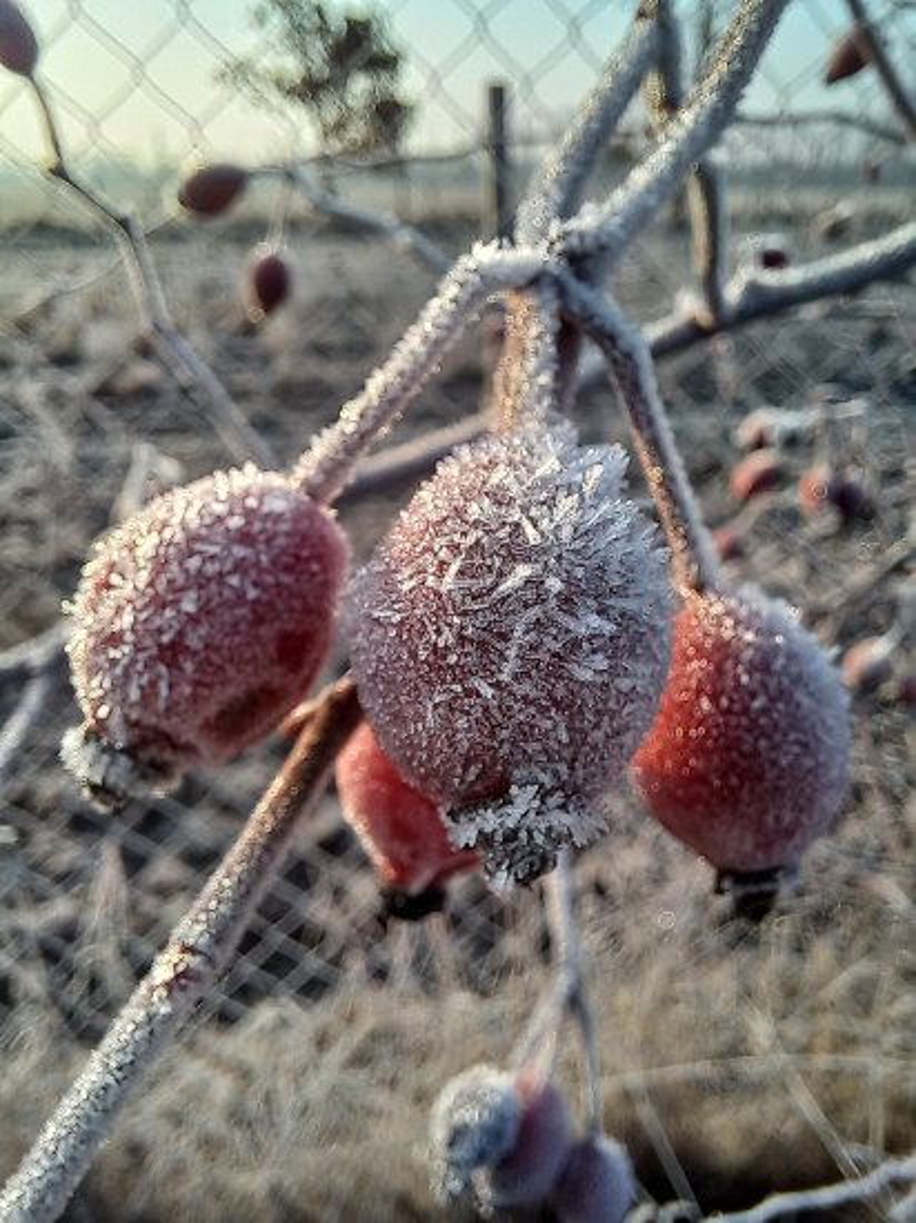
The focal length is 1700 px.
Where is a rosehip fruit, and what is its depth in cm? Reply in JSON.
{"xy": [516, 641], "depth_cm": 6.7}
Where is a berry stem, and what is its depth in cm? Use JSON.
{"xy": [158, 305], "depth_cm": 12.1}
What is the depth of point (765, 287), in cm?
12.8
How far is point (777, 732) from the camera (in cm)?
8.0
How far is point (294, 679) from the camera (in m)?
0.08
